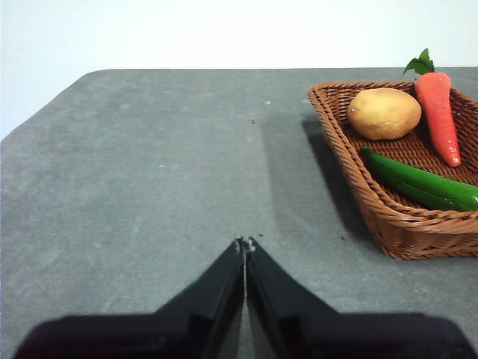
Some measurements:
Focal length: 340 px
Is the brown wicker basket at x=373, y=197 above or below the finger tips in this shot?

above

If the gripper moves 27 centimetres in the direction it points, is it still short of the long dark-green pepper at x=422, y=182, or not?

no

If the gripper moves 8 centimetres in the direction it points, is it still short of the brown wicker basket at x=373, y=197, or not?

yes

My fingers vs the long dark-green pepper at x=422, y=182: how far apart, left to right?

right: 162 millimetres

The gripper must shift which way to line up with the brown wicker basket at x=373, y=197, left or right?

right

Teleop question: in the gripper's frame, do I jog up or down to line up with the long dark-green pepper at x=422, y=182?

down

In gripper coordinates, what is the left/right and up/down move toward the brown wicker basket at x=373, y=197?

right: 96 millimetres, down: 29 millimetres

